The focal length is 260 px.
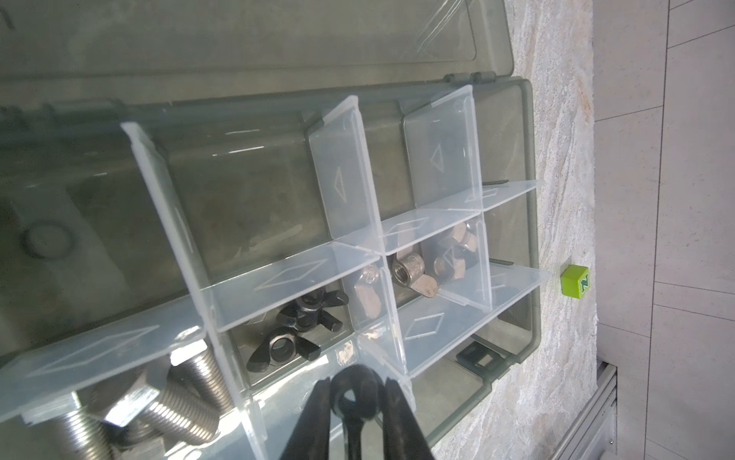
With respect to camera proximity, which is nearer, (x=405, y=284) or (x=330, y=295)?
(x=330, y=295)

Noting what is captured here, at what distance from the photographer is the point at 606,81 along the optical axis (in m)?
0.359

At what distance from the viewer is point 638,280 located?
40.5 centimetres

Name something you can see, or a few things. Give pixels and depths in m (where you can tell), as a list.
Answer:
- black wing nut (366,400): 0.094 m
- clear dividers (358,187)
- silver wing nuts (414,274): 0.183 m
- organizer box (528,167)
- screws (188,397): 0.116 m

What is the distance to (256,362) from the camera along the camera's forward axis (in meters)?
0.144

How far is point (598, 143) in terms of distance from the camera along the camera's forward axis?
15.21 inches

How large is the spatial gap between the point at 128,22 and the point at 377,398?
0.574 feet

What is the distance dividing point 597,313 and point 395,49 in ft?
1.839

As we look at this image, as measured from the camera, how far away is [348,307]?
175 millimetres

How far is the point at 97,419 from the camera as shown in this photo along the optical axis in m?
0.105

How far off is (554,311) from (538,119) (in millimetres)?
228

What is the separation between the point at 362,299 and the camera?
15.3 cm

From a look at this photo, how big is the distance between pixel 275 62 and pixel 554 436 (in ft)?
1.826

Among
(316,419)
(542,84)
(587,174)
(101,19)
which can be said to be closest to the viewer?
(316,419)

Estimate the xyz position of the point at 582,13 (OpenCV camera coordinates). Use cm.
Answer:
(25.2, -23.9, 28.6)

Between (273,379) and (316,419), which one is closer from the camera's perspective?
(316,419)

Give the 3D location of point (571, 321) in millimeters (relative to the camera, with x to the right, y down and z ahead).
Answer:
(311, 104, 368)

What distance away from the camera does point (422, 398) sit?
0.606ft
